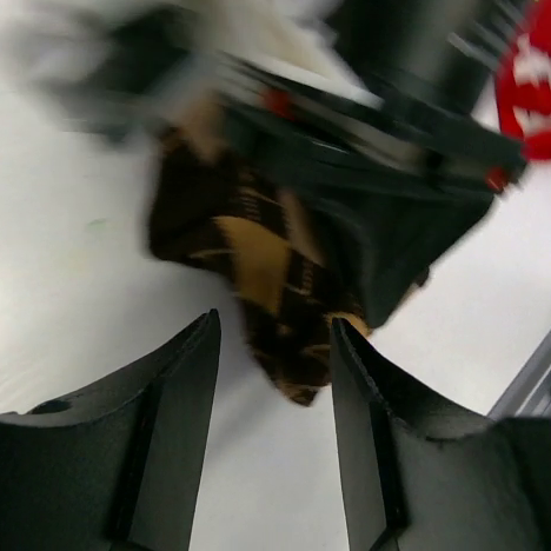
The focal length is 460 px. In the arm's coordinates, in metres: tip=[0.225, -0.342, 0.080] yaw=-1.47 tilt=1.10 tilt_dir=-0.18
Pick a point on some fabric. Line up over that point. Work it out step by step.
Fabric: pixel (544, 91)
Where the gripper would land: (210, 329)
Error right in the picture ≈ 0.215 m
Error up in the picture ≈ 0.161 m
Picture right, in the arm's axes = (cos(yaw), sin(yaw)) = (cos(-1.47), sin(-1.47)) = (0.101, -0.995)
Picture up, in the arm's axes = (-sin(yaw), cos(yaw)) = (0.995, 0.101)
Move = error right × picture right + error up × picture up = 0.215 × (0.101, -0.995) + 0.161 × (0.995, 0.101) = (0.182, -0.198) m
Target = tip + move = (0.225, -0.342) + (0.182, -0.198) = (0.407, -0.540) m
Length of the move = √(0.182² + (-0.198)²) = 0.269 m
Lined up to begin with (within 0.02 m)? 0.269 ≥ 0.02, so no
